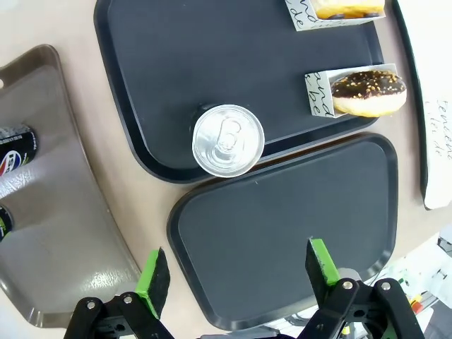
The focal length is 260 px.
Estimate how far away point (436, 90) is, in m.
0.278
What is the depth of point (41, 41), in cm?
22.4
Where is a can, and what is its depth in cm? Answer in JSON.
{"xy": [229, 139], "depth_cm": 17.5}
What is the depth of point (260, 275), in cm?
35.3
